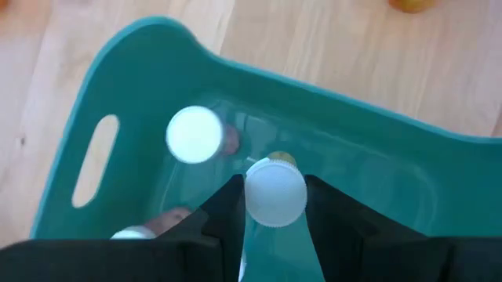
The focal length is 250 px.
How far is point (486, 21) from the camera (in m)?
0.162
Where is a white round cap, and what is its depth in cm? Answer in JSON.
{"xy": [194, 132], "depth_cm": 11.4}
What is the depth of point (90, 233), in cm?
12.7
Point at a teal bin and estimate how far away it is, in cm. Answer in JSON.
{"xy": [420, 171], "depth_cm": 16.1}
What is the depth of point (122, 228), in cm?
14.7
